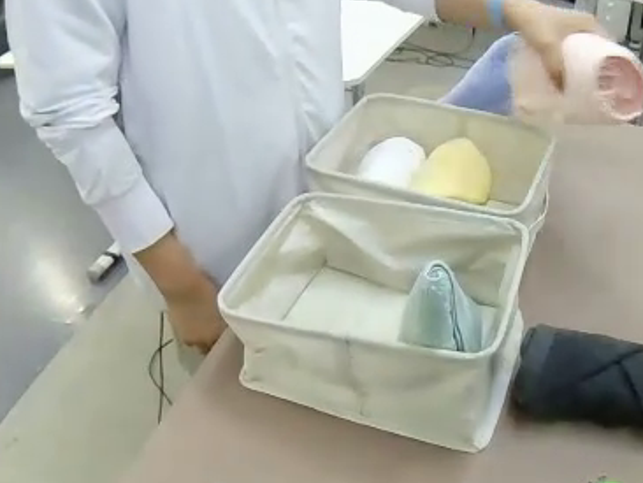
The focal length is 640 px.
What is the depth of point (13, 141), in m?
2.934
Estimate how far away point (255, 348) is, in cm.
63.9
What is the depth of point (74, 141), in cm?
62.2
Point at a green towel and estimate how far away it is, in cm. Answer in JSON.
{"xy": [440, 315], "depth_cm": 54.9}
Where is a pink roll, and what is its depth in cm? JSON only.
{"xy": [615, 86], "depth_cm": 67.6}
